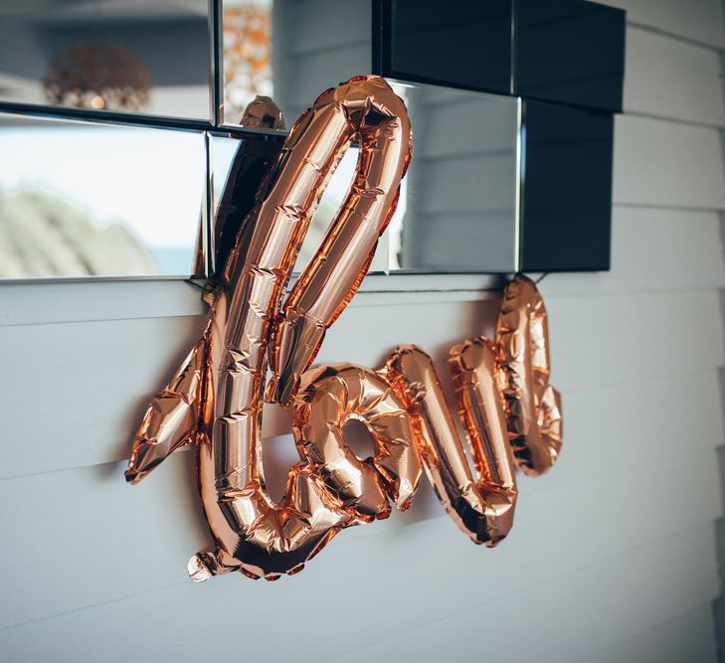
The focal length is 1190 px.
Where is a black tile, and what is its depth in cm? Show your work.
Location: (565, 189)
Opposite edges: (565, 107), (567, 270)
Apparent span = √((567 − 565)² + (270 − 107)²) = 163 px
Actual span ≈ 25.5 cm
Distance = focal length × actual span / apparent span = 1190 × 25.5 / 163 = 186.2 cm
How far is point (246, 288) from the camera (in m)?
1.440
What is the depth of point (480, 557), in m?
1.854
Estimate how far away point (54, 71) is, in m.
1.369
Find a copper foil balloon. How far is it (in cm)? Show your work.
Location: (294, 335)
Opposite edges: (211, 574), (354, 81)
Apparent span = √((354 − 211)² + (574 − 81)²) = 513 px
Actual span ≈ 63.0 cm
Distance = focal length × actual span / apparent span = 1190 × 63.0 / 513 = 146.1 cm
